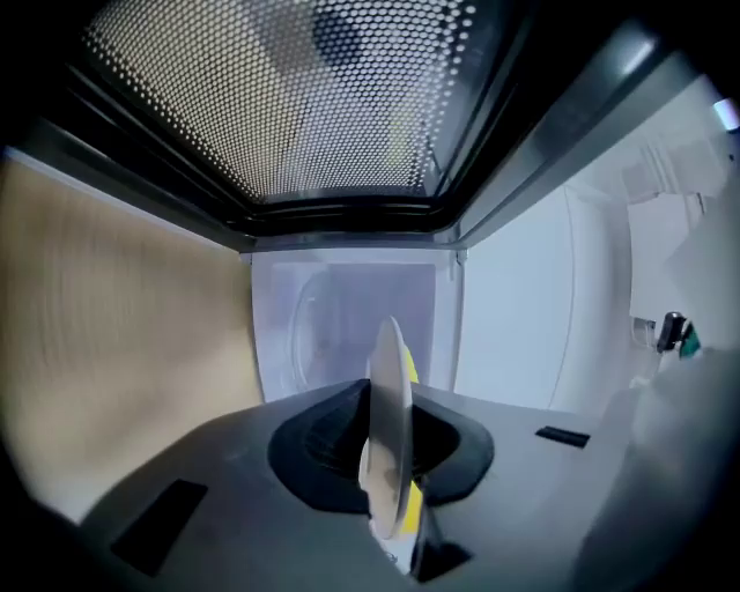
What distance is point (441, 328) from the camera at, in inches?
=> about 6.4 in
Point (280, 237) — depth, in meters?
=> about 0.120 m
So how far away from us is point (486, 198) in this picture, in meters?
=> about 0.070 m
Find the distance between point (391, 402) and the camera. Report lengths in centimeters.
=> about 8.4 cm
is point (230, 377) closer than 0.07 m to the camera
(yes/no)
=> no
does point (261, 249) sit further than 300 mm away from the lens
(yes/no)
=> no
